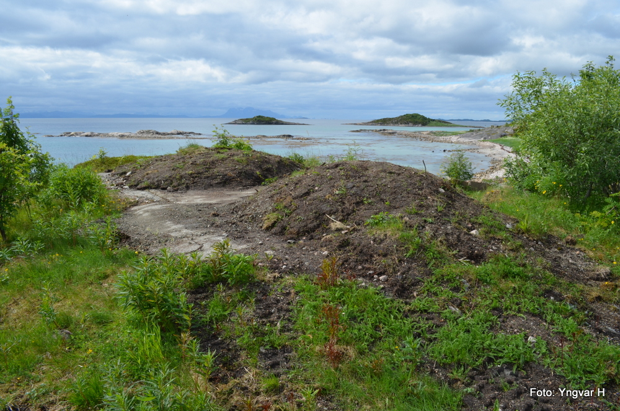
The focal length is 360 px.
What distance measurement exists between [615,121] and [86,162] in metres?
19.0

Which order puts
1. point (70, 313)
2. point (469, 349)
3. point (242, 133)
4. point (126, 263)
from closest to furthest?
point (469, 349) → point (70, 313) → point (126, 263) → point (242, 133)

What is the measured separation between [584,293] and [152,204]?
342 inches

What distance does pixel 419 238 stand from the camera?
5047 millimetres

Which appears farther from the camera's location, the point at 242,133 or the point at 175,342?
the point at 242,133

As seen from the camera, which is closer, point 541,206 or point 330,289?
point 330,289

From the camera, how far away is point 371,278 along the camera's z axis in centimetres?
461

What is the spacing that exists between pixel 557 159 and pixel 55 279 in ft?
31.3

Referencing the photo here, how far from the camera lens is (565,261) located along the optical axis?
5.26 metres

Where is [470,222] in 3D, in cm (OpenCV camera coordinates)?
(263, 27, 588)

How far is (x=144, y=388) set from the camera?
110 inches

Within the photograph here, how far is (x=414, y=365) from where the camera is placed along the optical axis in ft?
10.4

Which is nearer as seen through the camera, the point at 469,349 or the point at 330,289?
the point at 469,349

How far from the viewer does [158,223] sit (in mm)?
7352

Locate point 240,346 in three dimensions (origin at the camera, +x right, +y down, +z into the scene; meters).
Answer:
(-0.68, 1.37, 3.50)

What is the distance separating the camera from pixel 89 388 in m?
2.98

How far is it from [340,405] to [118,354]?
2.15 m

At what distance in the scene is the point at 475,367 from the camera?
3.19m

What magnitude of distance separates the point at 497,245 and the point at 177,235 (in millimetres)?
5346

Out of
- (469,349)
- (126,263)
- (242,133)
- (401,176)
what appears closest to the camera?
(469,349)

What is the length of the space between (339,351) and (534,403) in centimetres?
159

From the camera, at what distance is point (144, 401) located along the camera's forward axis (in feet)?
8.66

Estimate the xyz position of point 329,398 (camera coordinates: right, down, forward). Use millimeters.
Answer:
(161, 1596, 2959)
